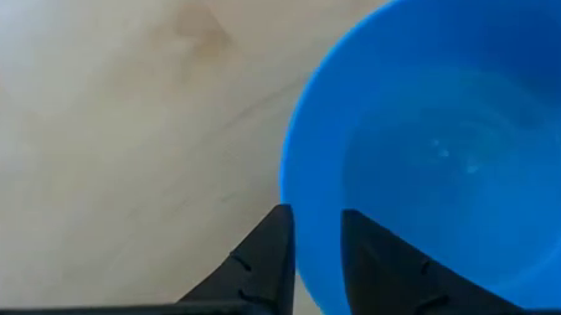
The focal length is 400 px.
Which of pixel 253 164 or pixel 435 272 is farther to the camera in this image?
pixel 253 164

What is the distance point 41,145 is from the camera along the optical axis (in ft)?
0.590

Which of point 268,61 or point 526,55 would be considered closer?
point 526,55

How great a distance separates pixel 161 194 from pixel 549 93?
0.154 m

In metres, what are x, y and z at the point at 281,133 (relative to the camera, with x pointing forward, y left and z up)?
(0.165, 0.000, 0.010)

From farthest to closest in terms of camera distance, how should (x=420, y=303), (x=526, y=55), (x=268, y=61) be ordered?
(x=268, y=61)
(x=526, y=55)
(x=420, y=303)

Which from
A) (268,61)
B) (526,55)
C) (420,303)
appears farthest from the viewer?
(268,61)

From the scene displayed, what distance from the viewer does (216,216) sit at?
0.170 m

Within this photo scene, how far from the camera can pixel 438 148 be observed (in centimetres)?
15.3

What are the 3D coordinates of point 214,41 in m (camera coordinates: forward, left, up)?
(0.168, 0.028, 0.048)

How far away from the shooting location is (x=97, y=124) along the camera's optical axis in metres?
0.176

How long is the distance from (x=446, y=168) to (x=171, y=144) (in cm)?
11.2

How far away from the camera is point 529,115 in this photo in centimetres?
14.5

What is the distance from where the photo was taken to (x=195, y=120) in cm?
17.0

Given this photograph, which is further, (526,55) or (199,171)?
(199,171)

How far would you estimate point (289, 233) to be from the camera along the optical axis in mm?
88

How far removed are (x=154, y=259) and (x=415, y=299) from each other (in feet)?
0.451

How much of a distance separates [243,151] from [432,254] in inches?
3.35

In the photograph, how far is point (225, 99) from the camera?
0.168 metres

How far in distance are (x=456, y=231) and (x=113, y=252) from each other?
143 mm

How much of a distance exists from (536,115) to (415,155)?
0.148 feet

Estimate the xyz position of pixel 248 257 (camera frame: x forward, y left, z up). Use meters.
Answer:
(0.076, 0.006, -0.019)

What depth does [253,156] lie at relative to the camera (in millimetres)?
167
